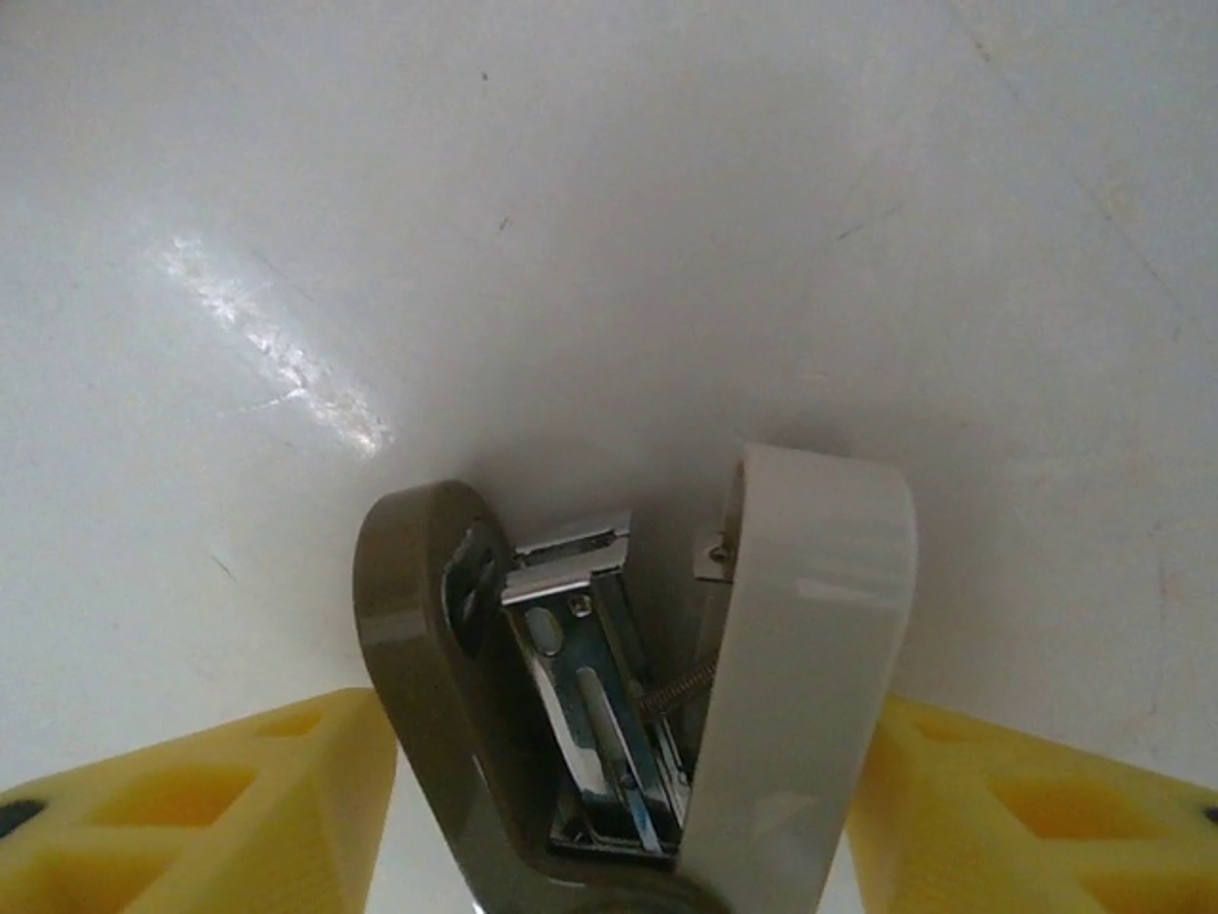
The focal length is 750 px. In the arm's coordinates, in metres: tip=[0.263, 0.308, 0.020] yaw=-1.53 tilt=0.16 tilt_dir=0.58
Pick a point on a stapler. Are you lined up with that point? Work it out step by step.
Stapler: pixel (606, 695)
Where the gripper would land: (616, 724)
Gap right in the picture ≈ 0.001 m
Gap up in the picture ≈ 0.017 m
Picture right, in the arm's axes = (cos(yaw), sin(yaw)) = (cos(-1.53), sin(-1.53)) = (0.041, -0.999)
Picture up, in the arm's axes = (-sin(yaw), cos(yaw)) = (0.999, 0.041)
Move = gap right · picture right + gap up · picture up = 0.001 · (0.041, -0.999) + 0.017 · (0.999, 0.041) = (0.017, 0.000) m
Target = tip + move = (0.263, 0.308) + (0.017, 0.000) = (0.280, 0.308) m
Length of the move = √(0.017² + 0.000²) = 0.017 m
Lined up (within 0.02 m)? 0.017 < 0.02, so yes
